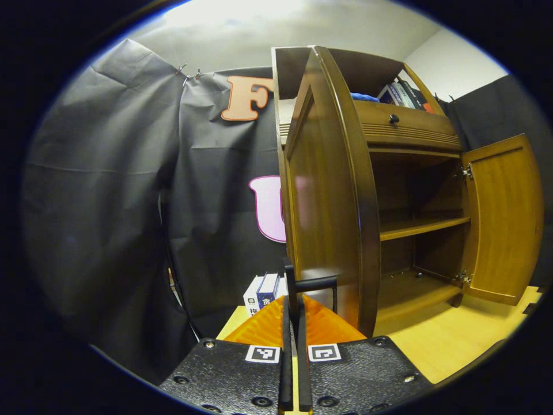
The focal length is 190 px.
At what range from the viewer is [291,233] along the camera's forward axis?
0.352 meters

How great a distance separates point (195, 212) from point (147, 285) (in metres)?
0.327

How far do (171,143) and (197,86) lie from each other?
42.5 cm

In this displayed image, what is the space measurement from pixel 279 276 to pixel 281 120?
44.4cm

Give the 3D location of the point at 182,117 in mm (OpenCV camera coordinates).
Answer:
(-405, -429, 622)

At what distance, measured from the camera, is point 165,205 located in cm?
54.7

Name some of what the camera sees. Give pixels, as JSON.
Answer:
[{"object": "dark handle", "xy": [315, 283]}]

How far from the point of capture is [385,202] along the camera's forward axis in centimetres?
61.7

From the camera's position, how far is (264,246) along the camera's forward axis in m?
0.696

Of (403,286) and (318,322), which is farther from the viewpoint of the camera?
(403,286)

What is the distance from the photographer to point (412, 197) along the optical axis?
61.3cm

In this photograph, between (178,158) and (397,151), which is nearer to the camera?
(397,151)

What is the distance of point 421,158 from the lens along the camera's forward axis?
38.7cm

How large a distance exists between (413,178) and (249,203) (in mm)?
678

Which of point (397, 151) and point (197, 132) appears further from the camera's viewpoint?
point (197, 132)

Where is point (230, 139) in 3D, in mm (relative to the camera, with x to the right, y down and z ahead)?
(-191, -310, 680)

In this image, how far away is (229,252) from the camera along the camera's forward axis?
66.3cm

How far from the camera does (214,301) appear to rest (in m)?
0.597
